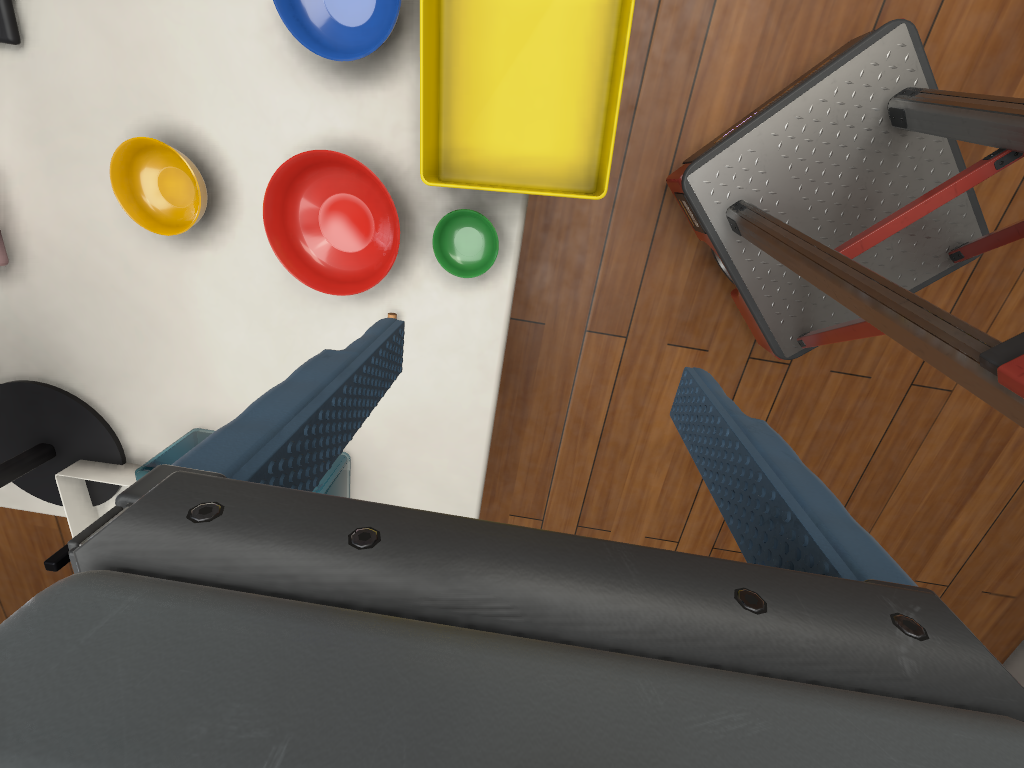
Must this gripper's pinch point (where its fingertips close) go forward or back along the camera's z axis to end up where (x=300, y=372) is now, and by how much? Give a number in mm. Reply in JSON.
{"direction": "back", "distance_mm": 66}

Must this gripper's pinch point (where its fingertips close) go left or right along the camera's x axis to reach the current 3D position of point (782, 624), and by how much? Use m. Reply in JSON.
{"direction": "right", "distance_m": 0.026}

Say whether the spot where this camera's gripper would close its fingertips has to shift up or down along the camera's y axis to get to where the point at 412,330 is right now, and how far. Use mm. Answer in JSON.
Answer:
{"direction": "up", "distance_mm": 75}

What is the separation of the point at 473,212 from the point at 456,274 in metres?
0.085

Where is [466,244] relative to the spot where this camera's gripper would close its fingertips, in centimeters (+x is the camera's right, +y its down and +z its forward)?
(-7.6, -18.9, 45.6)

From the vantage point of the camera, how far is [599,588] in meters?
0.069

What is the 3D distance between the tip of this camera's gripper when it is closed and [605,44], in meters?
0.543

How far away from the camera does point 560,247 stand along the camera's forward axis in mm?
1388

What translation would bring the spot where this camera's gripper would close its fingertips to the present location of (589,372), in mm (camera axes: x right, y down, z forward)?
(240, -31, 1331)

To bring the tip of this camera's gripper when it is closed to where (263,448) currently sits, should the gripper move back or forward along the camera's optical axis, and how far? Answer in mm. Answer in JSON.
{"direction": "back", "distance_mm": 102}

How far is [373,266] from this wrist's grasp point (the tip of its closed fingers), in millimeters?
533

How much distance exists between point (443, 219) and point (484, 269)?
0.275 feet

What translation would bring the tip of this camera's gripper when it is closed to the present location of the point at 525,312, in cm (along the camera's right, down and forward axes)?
(3.0, -21.6, 126.4)

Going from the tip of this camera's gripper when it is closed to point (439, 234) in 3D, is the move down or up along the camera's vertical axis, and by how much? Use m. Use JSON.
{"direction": "up", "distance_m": 0.197}

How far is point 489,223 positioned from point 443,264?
84 mm

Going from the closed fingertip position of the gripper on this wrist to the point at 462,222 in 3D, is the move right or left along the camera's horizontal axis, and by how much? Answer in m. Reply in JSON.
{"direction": "left", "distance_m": 0.080}

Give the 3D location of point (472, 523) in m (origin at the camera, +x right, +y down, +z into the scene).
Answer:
(-0.006, 0.023, 0.077)

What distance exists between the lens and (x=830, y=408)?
1538 mm

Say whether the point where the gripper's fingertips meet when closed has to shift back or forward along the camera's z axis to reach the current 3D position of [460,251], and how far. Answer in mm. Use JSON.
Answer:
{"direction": "forward", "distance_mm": 460}

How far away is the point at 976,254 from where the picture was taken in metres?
1.071
